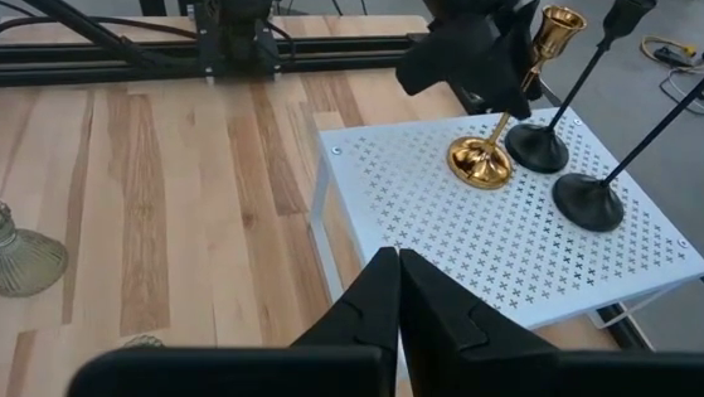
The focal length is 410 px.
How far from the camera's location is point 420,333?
8.0cm

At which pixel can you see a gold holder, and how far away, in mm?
(480,163), 396 mm

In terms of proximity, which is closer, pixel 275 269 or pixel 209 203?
pixel 275 269

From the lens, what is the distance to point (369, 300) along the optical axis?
2.91 inches

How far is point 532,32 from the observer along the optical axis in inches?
12.42

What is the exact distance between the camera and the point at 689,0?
3.418m

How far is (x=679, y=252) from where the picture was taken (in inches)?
14.95

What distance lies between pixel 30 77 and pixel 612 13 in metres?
0.722

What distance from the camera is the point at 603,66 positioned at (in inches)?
101.76

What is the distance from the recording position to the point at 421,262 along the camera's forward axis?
9.4 cm

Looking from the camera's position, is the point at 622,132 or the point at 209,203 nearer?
the point at 209,203

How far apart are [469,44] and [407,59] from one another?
0.046 metres

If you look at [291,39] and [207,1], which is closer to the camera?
[207,1]

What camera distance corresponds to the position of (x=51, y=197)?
0.491 metres

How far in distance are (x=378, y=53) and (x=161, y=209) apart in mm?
475

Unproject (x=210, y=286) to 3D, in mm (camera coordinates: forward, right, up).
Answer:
(453, -154, -96)

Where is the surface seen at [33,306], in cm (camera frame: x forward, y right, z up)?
(41.2, -31.6, -10.7)

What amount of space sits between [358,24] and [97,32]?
464 mm
